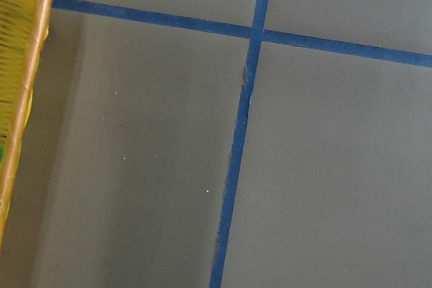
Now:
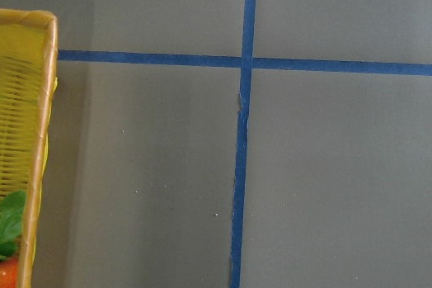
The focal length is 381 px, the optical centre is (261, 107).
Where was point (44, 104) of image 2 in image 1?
[33, 52]
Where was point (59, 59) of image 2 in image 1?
[53, 6]
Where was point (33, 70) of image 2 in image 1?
[22, 15]
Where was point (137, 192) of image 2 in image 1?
[124, 159]
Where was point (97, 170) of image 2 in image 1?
[84, 131]
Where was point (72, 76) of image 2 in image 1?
[65, 27]
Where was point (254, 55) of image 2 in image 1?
[266, 27]
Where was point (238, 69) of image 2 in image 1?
[247, 40]
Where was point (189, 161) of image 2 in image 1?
[184, 132]
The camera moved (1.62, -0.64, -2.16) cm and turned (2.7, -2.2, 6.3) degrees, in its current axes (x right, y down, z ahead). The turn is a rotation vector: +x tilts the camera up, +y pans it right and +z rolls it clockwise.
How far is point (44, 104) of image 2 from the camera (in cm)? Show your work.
Match in image 1: (33, 52)
Lens distortion: small
With the camera's turn undone = (33, 52) rotated by (-2.7, 2.2, -6.3) degrees = (50, 95)
Disparity in y = 95 − 104 = -9 px, too small to triangulate
Depth by eye ≈ 29.6 cm
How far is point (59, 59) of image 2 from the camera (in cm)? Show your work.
Match in image 1: (53, 6)
Lens distortion: small
With the camera's turn undone = (53, 6) rotated by (-2.7, 2.2, -6.3) degrees = (65, 49)
Disparity in y = 49 − 59 = -10 px
Pixels from centre = 49 − 107 = -58 px
Depth = (focal length × move down − pixels from centre × move ahead) ÷ disparity = (381 × (-0.64) − (-58) × (-2.16)) ÷ (-10) = (-243.84 − 125.28) ÷ (-10) = -369.12 ÷ (-10) = 36.9 cm
